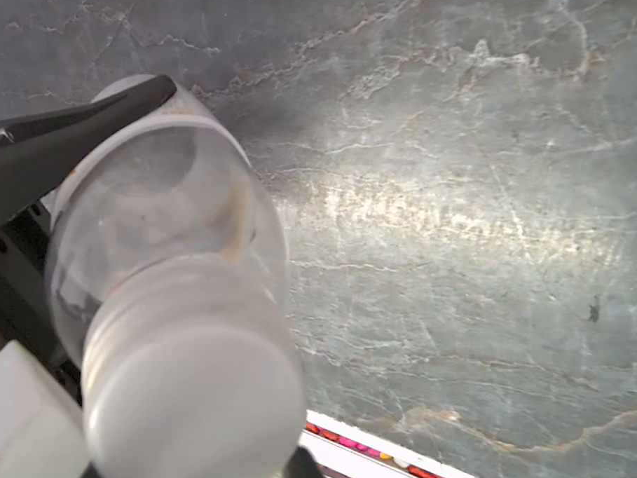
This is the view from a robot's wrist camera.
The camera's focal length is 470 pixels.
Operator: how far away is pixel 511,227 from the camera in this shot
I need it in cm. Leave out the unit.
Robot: 21.8
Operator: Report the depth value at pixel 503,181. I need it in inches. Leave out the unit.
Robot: 8.3
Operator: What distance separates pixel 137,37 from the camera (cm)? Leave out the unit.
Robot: 22.7
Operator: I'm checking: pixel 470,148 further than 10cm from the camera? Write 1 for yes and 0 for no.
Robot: 1
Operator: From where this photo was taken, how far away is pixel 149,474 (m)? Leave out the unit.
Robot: 0.078
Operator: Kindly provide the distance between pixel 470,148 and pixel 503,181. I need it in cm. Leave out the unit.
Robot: 1.7
